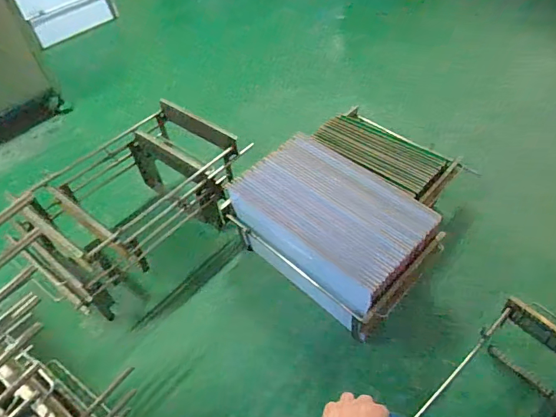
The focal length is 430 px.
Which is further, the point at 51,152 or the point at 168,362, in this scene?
the point at 51,152

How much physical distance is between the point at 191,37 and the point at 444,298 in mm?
2150

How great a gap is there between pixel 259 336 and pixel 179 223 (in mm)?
494

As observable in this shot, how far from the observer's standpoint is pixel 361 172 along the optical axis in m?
1.535

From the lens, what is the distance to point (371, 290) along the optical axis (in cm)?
125.5

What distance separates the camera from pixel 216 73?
8.871ft

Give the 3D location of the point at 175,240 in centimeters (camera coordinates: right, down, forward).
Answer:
(-40.5, 12.7, 176.1)

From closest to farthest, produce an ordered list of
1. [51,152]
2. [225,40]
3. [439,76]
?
1. [439,76]
2. [51,152]
3. [225,40]

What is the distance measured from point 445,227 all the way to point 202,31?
6.174 feet

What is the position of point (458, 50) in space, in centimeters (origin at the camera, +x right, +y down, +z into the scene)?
(90.4, -78.9, 210.7)

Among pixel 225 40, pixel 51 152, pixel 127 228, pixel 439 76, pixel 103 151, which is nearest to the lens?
pixel 127 228

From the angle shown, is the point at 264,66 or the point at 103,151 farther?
the point at 264,66

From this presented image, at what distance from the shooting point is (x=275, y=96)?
2.550 metres

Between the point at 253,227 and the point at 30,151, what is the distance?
4.584 ft

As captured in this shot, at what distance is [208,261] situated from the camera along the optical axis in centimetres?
173.7

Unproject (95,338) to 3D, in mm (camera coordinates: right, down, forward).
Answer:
(-627, 450, 1551)

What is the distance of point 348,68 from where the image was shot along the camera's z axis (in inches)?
94.15

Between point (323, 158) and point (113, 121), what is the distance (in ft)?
5.264

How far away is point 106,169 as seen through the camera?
1.759 m

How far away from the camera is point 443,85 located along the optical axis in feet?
6.662

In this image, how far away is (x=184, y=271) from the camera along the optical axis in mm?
1730

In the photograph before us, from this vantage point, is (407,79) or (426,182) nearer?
(426,182)

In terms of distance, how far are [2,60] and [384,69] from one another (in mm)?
1806
